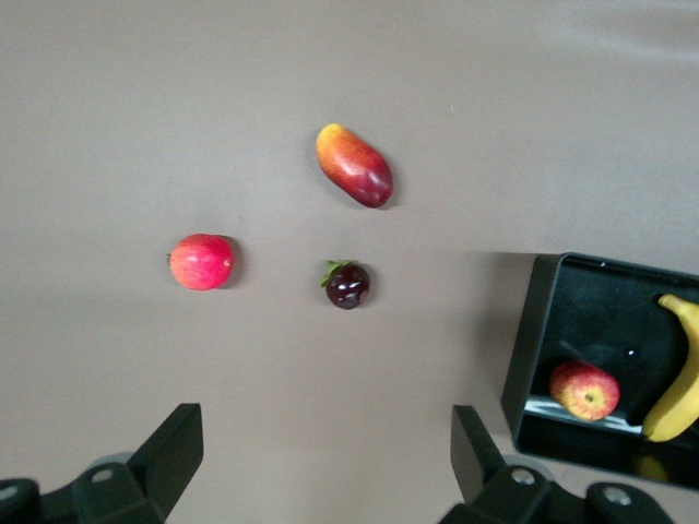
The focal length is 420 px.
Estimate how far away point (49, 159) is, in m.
0.609
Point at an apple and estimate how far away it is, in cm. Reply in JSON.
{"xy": [585, 390], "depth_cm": 51.2}
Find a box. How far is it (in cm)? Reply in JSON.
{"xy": [593, 311], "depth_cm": 56.3}
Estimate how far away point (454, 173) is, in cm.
55.7
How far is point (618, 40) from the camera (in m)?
0.519
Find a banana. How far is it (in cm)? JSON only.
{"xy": [673, 414], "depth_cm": 53.5}
